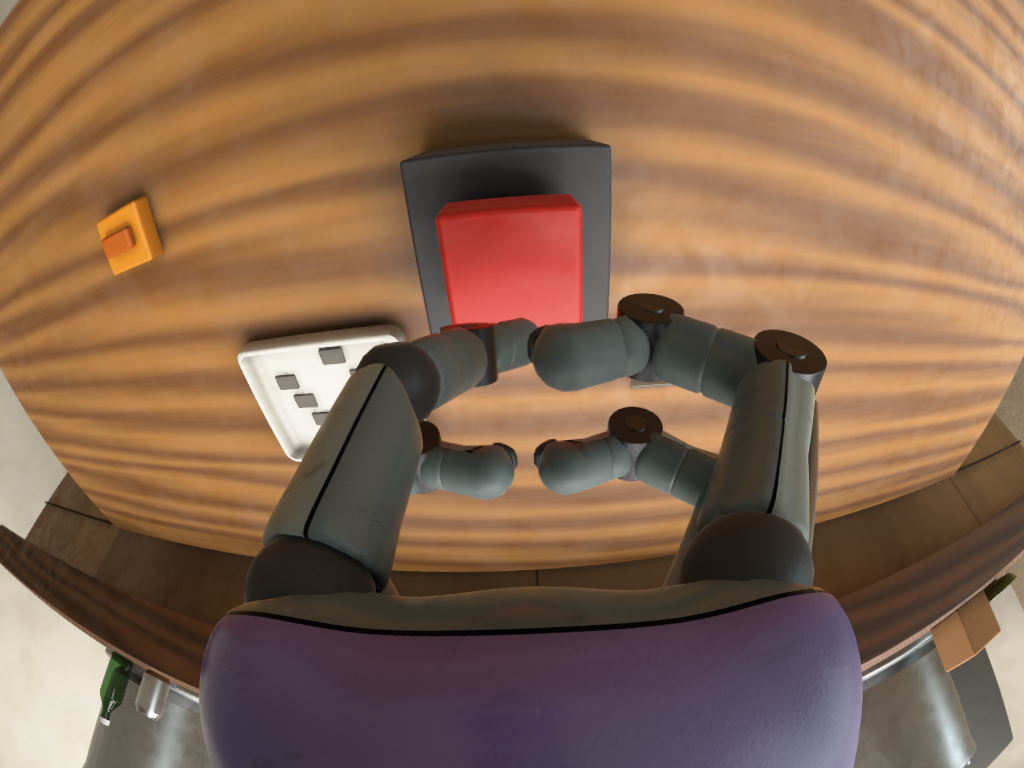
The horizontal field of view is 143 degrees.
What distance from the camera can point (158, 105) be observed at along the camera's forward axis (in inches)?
6.31

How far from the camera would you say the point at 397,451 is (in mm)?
64

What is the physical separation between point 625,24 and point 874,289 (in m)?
0.293

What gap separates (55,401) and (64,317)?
20.5 centimetres

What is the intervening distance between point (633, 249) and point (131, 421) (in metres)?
0.555

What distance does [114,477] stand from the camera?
16.17 inches

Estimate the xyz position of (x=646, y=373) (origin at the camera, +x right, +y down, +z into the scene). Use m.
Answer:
(0.032, -0.002, 0.093)

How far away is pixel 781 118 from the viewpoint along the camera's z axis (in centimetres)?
18.3

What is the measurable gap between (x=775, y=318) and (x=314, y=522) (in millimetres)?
331

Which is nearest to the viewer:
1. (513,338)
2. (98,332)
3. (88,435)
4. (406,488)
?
(406,488)

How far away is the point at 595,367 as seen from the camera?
0.085 m

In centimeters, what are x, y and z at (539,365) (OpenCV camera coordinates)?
(0.6, -0.4, 8.7)

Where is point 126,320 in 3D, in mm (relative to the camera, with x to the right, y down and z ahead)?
(-362, -60, 260)

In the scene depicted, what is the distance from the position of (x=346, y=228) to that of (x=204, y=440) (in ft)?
0.982

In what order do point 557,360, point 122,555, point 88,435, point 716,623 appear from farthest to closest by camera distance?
1. point 122,555
2. point 88,435
3. point 557,360
4. point 716,623

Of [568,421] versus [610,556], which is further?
[610,556]

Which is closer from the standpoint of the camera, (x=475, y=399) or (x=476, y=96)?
(x=476, y=96)

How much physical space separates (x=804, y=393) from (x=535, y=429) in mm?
278

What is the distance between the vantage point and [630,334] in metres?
0.086

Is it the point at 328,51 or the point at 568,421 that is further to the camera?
the point at 568,421

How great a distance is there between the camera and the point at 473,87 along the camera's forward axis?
7.29 inches

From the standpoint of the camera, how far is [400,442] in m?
0.065

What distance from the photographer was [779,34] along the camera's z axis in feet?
0.485
